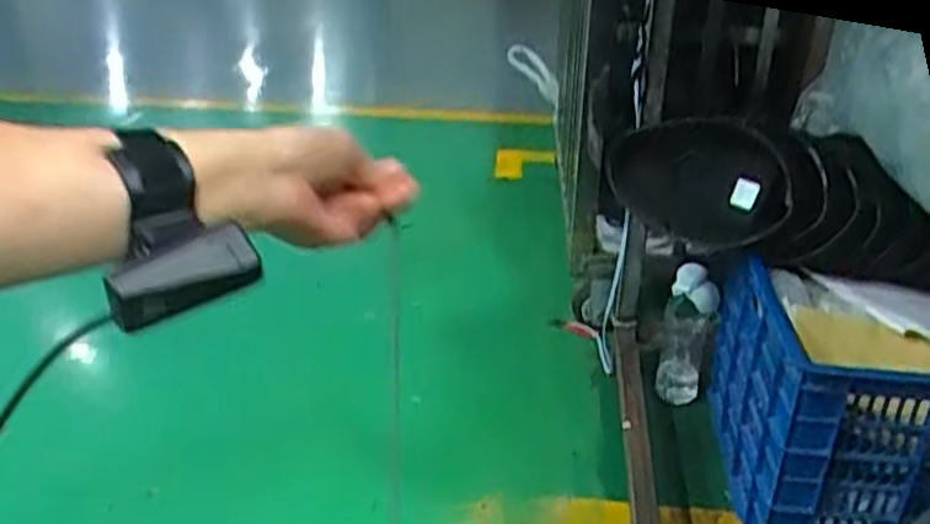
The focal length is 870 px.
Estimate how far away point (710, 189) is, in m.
1.147
